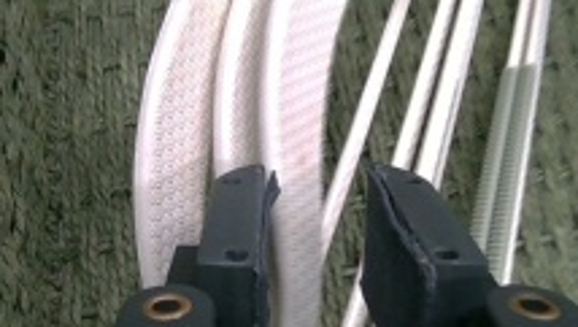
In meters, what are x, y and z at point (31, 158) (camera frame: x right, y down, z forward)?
(-0.082, -0.002, 0.182)

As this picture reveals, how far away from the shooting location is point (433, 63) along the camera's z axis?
247mm

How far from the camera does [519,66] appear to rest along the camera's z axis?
0.250 m

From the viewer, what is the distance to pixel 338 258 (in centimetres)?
21.2

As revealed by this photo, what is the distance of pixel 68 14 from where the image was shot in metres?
0.241

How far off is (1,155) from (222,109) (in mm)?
83

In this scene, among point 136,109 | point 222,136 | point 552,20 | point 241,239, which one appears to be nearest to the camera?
point 241,239

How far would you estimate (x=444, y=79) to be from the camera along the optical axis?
243 mm

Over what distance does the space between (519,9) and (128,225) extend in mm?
189

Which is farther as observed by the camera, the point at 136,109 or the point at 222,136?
the point at 136,109

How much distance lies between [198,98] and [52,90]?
0.146 meters

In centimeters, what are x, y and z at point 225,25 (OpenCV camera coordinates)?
(-1.2, -2.5, 10.9)

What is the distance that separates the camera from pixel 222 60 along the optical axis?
103 millimetres

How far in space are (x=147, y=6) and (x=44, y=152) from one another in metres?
0.079

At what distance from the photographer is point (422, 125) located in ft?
0.780

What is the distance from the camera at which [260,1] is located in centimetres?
11.0

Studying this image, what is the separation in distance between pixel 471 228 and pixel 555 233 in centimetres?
3.2

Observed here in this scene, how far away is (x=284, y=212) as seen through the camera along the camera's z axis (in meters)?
0.100

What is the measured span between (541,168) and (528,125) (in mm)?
18

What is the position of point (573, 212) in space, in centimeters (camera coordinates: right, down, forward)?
(10.8, 1.9, 22.9)

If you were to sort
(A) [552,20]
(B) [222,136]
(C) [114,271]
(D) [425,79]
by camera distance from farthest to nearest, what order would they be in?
(A) [552,20], (D) [425,79], (C) [114,271], (B) [222,136]

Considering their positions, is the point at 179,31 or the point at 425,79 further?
the point at 425,79

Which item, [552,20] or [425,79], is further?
[552,20]
